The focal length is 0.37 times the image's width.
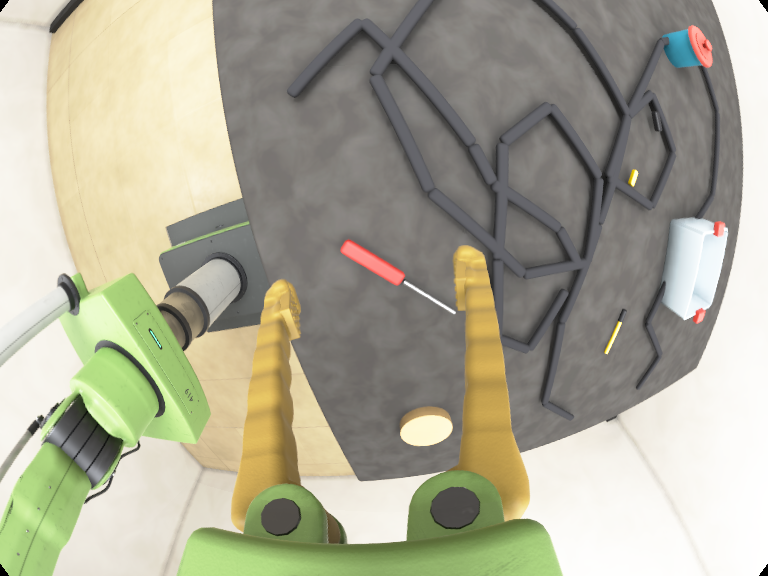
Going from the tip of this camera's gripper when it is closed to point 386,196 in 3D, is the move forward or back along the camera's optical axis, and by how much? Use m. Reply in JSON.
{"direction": "forward", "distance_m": 0.164}

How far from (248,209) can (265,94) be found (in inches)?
6.04

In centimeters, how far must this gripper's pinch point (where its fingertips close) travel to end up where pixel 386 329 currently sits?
25.2

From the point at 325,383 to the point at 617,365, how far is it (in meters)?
0.63

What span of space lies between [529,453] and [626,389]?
1.58m

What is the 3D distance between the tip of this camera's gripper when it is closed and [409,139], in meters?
0.20

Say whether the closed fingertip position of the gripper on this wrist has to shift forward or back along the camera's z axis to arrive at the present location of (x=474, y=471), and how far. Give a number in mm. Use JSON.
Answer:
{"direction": "back", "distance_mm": 124}

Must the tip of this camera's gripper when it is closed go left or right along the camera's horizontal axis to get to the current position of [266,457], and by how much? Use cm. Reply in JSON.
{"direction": "left", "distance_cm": 2.4}

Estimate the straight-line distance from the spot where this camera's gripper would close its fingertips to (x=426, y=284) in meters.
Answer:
0.22

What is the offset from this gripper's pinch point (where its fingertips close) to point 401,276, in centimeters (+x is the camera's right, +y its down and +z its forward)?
(2.9, -1.0, 19.5)

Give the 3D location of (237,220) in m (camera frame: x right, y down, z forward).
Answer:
(-0.527, -0.243, 0.914)

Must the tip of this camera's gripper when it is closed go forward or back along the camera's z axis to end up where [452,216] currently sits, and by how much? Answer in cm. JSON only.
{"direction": "forward", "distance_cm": 15.8}

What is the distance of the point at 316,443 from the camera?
165.7 cm

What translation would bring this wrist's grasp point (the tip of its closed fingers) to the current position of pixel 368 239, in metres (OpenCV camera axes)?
(-0.014, -0.057, 0.187)

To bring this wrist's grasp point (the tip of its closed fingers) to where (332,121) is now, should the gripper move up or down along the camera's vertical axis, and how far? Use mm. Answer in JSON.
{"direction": "up", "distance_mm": 194}

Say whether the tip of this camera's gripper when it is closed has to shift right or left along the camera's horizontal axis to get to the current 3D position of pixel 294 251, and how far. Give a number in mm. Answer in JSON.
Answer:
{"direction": "left", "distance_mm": 113}

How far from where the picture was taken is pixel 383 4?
0.750 ft

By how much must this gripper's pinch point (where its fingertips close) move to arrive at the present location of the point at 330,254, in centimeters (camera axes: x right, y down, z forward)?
(-6.4, -3.9, 19.4)

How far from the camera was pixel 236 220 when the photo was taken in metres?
0.91

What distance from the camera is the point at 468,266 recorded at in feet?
0.47
